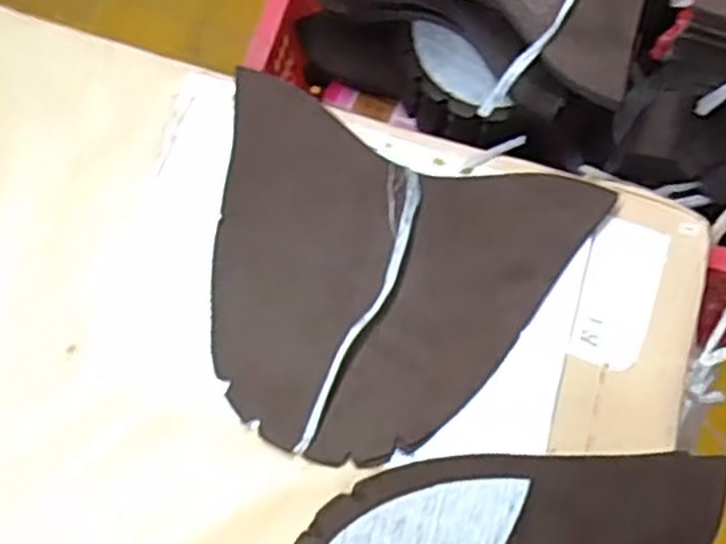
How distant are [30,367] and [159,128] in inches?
7.38

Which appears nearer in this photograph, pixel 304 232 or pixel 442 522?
pixel 442 522

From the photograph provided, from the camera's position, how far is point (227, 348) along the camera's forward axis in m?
0.525

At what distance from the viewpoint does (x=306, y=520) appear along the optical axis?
49.0 cm

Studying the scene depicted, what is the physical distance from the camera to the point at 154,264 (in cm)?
54.2

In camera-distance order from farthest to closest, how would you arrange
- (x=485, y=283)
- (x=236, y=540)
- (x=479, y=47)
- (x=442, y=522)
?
(x=479, y=47), (x=485, y=283), (x=236, y=540), (x=442, y=522)

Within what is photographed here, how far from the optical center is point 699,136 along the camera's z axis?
1.991 ft

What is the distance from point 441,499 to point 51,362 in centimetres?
26.5

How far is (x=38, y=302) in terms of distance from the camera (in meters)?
0.532

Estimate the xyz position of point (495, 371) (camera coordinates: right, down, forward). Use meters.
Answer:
(0.086, 0.065, 0.532)

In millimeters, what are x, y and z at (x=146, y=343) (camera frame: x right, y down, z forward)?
(-141, 47, 521)

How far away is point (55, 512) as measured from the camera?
47.9 centimetres

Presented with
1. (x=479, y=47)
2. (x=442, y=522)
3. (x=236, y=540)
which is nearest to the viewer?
(x=442, y=522)

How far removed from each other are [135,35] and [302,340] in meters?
1.206

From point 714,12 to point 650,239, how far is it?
15.1 centimetres

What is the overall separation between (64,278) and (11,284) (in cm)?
3.6

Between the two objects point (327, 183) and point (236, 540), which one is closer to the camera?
point (236, 540)

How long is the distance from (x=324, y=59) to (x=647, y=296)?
402 millimetres

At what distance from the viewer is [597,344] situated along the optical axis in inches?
21.41

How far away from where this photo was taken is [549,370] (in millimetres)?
537

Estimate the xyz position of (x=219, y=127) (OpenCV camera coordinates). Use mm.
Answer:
(-102, -103, 570)

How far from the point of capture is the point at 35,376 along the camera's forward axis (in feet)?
1.674

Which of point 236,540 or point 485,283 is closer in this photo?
point 236,540
